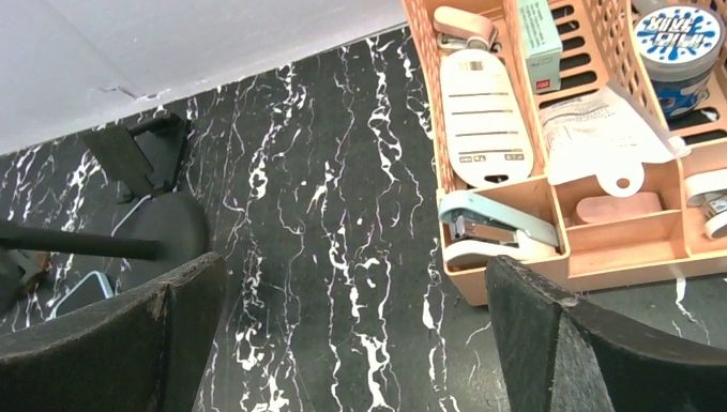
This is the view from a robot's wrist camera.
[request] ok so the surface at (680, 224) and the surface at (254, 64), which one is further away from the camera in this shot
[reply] surface at (254, 64)
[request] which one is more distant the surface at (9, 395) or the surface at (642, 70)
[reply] surface at (642, 70)
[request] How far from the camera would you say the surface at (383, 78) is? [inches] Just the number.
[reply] 21.8
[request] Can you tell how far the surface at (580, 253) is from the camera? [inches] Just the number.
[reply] 14.5
